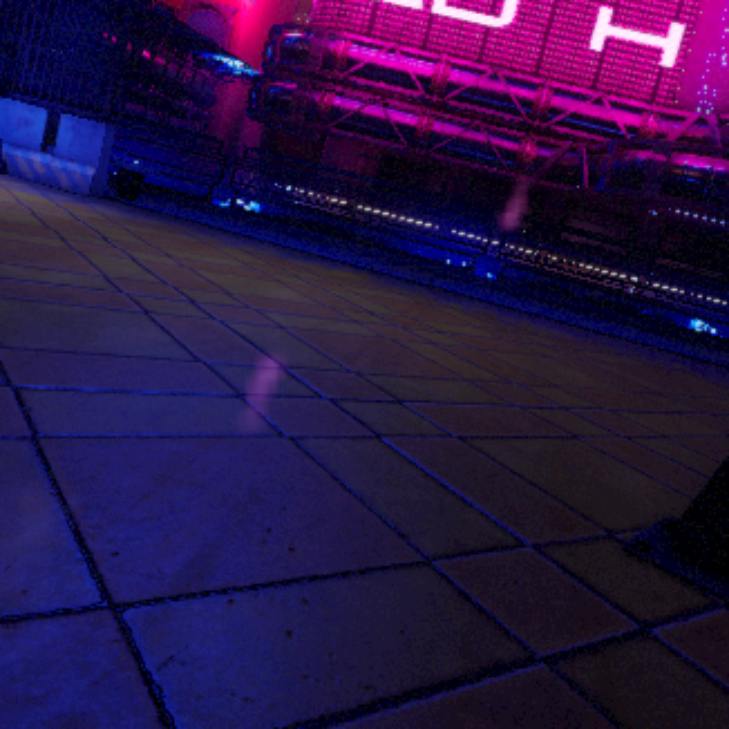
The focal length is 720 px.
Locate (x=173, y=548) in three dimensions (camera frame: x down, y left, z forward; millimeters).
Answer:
(444, 467, 1871)

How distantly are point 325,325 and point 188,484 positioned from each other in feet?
9.76

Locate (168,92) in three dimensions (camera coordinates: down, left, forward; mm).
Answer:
(-15591, 11056, 39896)

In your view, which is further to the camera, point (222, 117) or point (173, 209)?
point (222, 117)

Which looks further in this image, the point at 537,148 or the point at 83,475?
the point at 537,148

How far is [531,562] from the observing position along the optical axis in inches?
89.5

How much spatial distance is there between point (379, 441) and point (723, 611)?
137cm

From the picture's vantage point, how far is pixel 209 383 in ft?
10.5

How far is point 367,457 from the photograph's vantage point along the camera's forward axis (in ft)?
9.20

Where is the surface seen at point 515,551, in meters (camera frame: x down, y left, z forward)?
(0.58, -0.48, 2.32)

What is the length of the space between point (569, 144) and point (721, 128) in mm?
6591

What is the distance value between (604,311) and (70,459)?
1171 centimetres

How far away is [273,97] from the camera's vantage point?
3491cm

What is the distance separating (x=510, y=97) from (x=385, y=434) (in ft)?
107

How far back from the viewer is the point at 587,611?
2.06 meters

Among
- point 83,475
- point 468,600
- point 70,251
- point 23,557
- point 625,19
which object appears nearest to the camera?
point 23,557

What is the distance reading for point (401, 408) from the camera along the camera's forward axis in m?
3.57

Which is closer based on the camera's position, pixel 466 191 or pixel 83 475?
pixel 83 475

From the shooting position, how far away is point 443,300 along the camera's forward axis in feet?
27.4

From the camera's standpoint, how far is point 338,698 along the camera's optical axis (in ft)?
4.91

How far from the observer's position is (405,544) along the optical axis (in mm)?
2189

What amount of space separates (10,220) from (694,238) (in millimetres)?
35413

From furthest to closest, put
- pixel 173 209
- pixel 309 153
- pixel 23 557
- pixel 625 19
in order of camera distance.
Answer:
1. pixel 309 153
2. pixel 625 19
3. pixel 173 209
4. pixel 23 557
